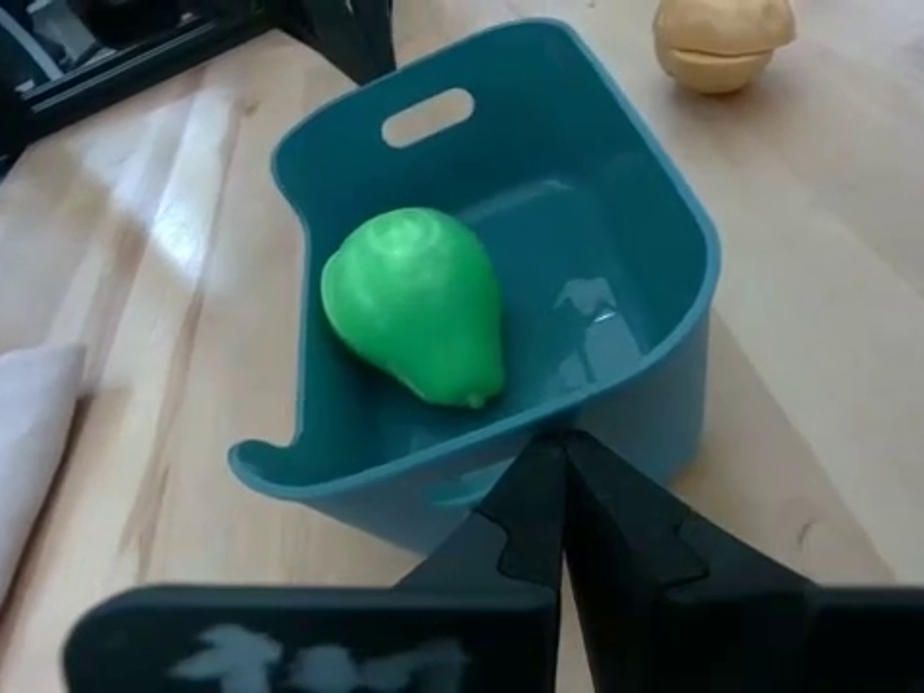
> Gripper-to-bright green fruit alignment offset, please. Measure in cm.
3.3 centimetres to the left and 1.3 centimetres up
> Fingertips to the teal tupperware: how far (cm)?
14.7 centimetres
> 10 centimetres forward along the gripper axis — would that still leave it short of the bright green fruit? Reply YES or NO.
NO
